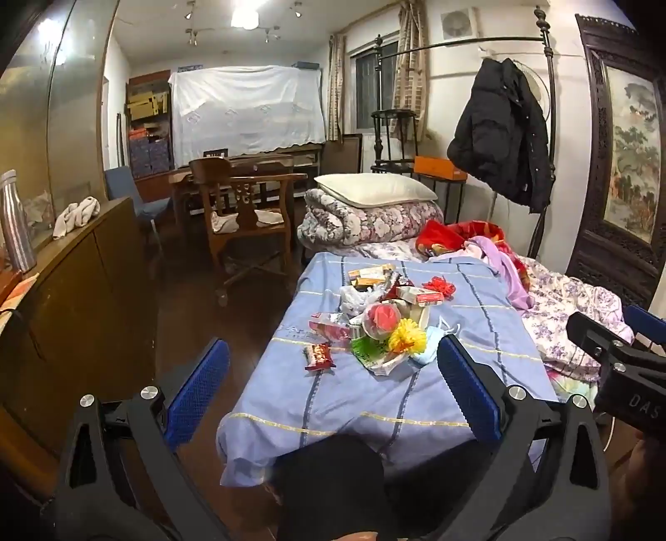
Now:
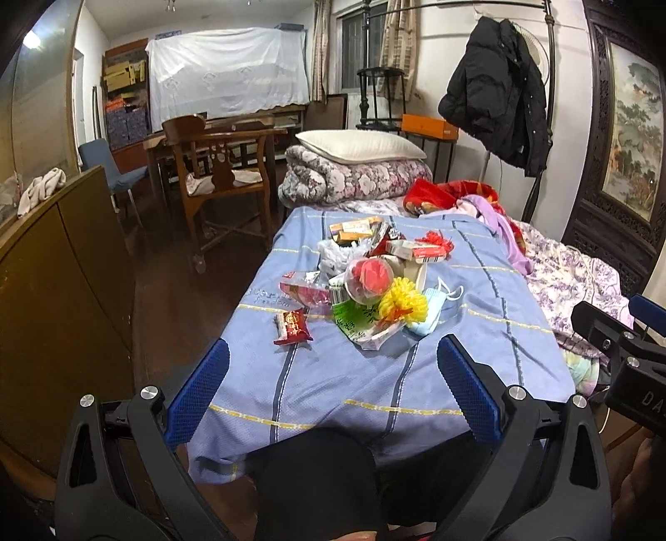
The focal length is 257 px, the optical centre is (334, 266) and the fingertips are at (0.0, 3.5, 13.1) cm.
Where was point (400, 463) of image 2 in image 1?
[406, 475]
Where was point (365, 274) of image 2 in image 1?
[378, 316]
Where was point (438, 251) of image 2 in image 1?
[438, 297]
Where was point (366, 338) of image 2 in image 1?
[378, 366]
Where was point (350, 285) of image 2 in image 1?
[366, 324]
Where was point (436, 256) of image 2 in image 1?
[435, 300]
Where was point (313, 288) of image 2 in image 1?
[336, 326]
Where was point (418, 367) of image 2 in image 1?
[419, 389]
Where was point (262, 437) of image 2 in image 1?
[292, 442]
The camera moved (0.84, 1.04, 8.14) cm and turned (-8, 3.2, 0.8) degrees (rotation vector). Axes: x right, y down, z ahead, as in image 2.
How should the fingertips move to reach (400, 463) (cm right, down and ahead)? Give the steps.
Match in image 1: (406, 475)
Lens distortion: too large to triangulate
Depth by eye ≈ 22.7 cm
Right of the camera ≈ 7.7 cm
Down from the camera ≈ 23.1 cm
From the fingertips = (right, down, depth) − fingertips = (7.7, 23.1, 22.7) − (0.0, 3.5, 13.1) = (7.7, 19.6, 9.6) cm
Between the fingers? no
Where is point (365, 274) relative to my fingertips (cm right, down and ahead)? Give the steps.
Match in image 1: (378, 316)
Lens distortion: small
Without the rotation = (378, 316) rotated by (8, -3.2, -0.8) degrees = (363, 279)
Shift in y = 279 − 274 = 5 px, too small to triangulate
Depth by eye ≈ 28.3 cm
Right of the camera = (x − centre x) × depth ÷ focal length = (365 − 334) × 28.3 ÷ 257 = 3.4 cm
Down from the camera = (y − centre y) × depth ÷ focal length = (274 − 266) × 28.3 ÷ 257 = 0.9 cm
From the fingertips = (right, down, depth) − fingertips = (3.4, 0.9, 28.3) − (0.0, 3.5, 13.1) = (3.4, -2.6, 15.2) cm
Between the fingers? no
